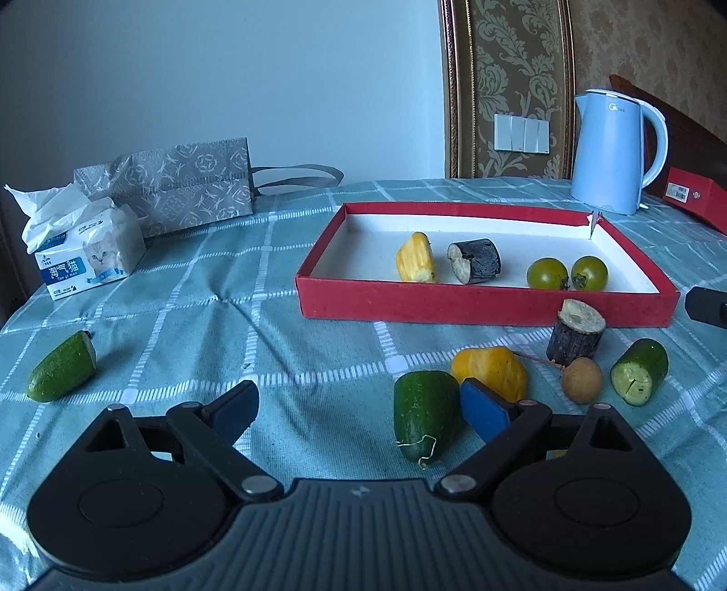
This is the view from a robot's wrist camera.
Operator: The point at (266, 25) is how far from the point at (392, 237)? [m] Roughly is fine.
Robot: 0.59
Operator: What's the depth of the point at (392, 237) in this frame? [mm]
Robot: 372
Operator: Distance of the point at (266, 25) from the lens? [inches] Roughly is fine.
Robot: 21
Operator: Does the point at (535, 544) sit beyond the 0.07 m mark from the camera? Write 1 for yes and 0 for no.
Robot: 0
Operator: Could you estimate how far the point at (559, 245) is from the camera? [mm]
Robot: 337
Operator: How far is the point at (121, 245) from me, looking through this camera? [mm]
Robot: 319
